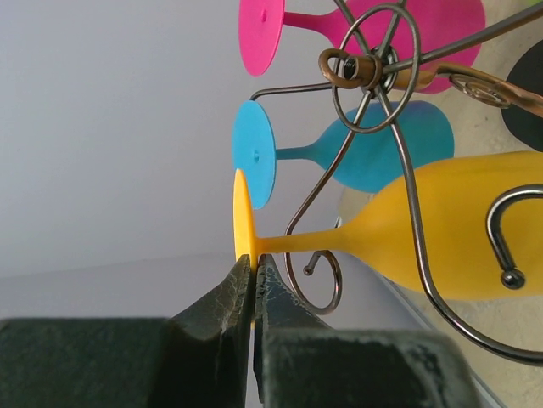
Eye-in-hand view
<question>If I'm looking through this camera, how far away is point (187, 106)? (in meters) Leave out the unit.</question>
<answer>0.468</answer>
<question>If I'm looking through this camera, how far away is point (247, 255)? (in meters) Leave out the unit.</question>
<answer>0.138</answer>
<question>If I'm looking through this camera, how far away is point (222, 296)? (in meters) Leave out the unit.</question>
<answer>0.095</answer>
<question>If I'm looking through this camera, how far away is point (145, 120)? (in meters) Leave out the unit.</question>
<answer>0.455</answer>
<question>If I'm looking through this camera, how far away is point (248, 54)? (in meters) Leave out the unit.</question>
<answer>0.232</answer>
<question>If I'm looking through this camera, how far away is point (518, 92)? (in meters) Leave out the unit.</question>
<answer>0.214</answer>
